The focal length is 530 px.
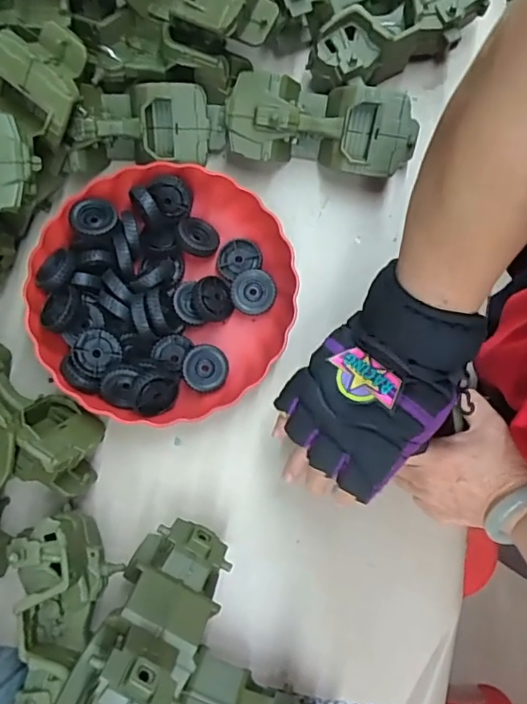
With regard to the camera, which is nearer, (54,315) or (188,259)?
(54,315)

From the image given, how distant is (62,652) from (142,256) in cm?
34.9

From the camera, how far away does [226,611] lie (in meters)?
0.484

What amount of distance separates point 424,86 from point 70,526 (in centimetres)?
56.7

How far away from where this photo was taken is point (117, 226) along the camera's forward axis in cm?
50.3

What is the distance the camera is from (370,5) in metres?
0.564

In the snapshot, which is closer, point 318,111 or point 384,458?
point 384,458

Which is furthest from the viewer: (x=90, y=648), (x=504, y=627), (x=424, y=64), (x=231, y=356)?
(x=504, y=627)

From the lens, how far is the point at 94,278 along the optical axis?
0.498 meters

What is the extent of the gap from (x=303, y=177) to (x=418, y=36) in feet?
0.568

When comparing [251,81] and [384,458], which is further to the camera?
[251,81]

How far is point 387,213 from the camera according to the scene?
21.79 inches

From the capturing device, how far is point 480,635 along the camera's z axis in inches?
46.28

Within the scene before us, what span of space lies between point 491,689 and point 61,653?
1.045m

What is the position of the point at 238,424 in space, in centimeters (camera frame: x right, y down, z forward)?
(-2.4, 6.9, 50.9)

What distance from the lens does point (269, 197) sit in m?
0.557

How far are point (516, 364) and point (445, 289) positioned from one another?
0.113m

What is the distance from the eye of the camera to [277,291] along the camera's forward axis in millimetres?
514

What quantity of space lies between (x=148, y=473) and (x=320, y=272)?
0.261m

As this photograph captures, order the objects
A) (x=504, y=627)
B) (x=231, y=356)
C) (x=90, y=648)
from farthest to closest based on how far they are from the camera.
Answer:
(x=504, y=627) → (x=231, y=356) → (x=90, y=648)

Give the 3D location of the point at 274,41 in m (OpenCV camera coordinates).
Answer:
(0.011, -0.331, 0.570)

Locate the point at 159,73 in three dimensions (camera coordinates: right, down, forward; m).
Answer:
(-0.104, -0.278, 0.535)

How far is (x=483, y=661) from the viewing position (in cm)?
114.5
